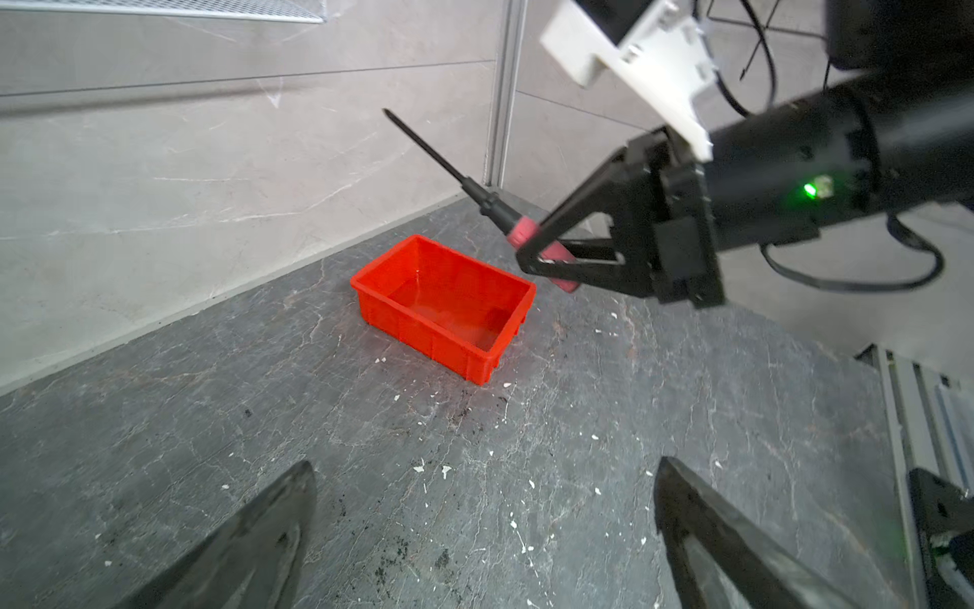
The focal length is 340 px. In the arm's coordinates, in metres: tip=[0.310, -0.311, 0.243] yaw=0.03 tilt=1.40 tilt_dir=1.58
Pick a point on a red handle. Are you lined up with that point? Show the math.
Red handle: at (522, 231)
Where the gripper would land, going straight down: below the picture
Error right in the picture ≈ 0.024 m
Error up in the picture ≈ 0.140 m
Picture right, in the arm's axes = (cos(yaw), sin(yaw)) = (cos(0.03), sin(0.03)) = (1.000, 0.030)
Picture up, in the arm's axes = (-sin(yaw), cos(yaw)) = (-0.030, 1.000)
Move = error right · picture right + error up · picture up = 0.024 · (1.000, 0.030) + 0.140 · (-0.030, 1.000) = (0.020, 0.141) m
New position = tip + move = (0.310, -0.311) + (0.020, 0.141) = (0.330, -0.170) m
Length of the move = √(0.020² + 0.141²) = 0.142 m
Lined up (within 0.02 m)? 0.142 ≥ 0.02, so no
